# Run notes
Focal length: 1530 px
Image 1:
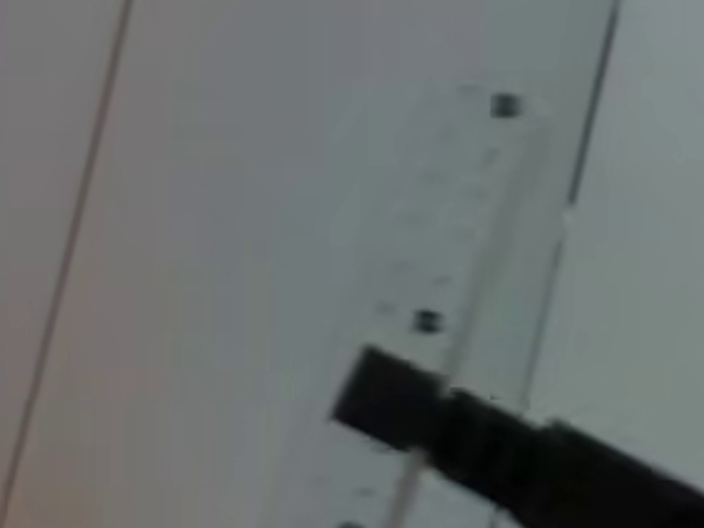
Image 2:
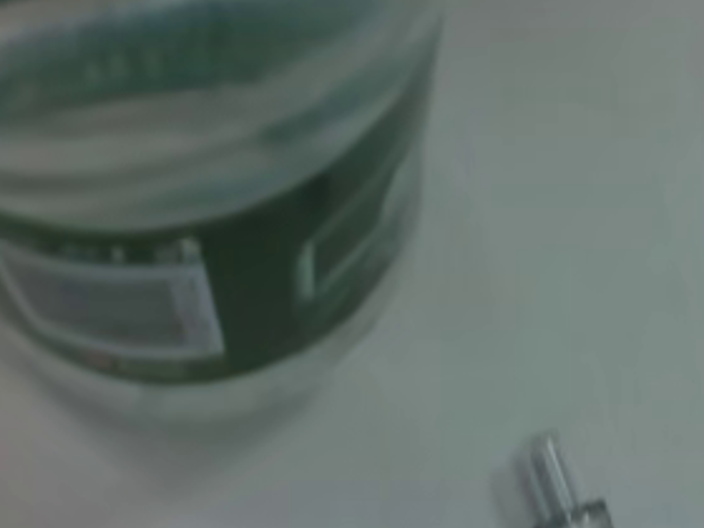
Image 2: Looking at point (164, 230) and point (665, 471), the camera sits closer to point (164, 230).
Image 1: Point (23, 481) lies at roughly 56.6 cm from the camera.
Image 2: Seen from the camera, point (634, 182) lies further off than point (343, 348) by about 3.0 cm.
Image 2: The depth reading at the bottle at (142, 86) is 11.8 cm.
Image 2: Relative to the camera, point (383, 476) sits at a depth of 20.7 cm.
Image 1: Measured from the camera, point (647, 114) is 91.5 cm away.
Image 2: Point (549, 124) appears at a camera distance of 22.5 cm.
